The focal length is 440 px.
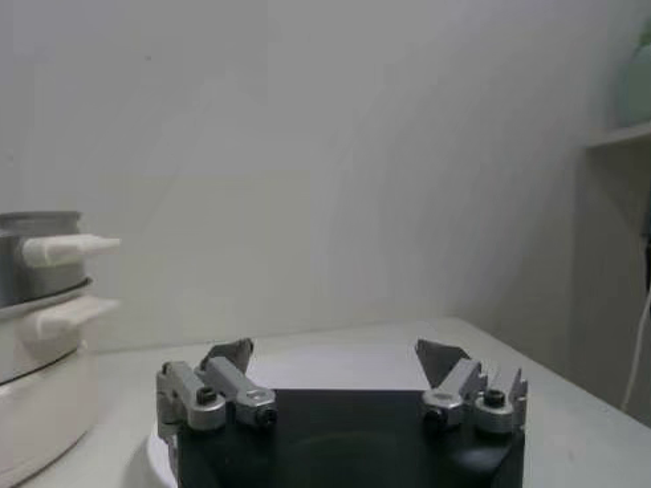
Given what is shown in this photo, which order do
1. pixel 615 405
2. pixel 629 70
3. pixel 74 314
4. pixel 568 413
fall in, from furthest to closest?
pixel 615 405 → pixel 629 70 → pixel 568 413 → pixel 74 314

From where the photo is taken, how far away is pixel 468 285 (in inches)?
30.86

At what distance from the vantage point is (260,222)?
2.350 ft

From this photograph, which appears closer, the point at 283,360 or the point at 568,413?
the point at 568,413

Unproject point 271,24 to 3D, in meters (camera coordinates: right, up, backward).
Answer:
(-0.088, 0.353, -0.695)

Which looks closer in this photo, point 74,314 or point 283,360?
point 74,314

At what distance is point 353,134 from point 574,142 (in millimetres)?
413

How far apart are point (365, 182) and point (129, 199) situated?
0.387 metres

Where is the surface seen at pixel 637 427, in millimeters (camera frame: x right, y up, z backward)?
(276, -163, -387)

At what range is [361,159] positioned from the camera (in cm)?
73.5

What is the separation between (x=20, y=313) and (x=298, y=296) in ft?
1.455

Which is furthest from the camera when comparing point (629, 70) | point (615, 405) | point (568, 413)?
point (615, 405)

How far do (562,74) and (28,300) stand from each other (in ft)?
2.853

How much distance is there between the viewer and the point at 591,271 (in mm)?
824

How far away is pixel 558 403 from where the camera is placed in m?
0.437

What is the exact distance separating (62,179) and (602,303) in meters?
0.982

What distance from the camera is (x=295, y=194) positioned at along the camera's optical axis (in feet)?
2.367

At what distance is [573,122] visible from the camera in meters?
0.794

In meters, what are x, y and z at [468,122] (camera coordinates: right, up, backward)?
(0.249, 0.211, -0.761)

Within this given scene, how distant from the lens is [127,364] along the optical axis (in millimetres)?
643

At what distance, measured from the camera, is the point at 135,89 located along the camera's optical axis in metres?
0.674

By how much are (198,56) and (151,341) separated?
46.6 centimetres

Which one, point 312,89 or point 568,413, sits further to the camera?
point 312,89
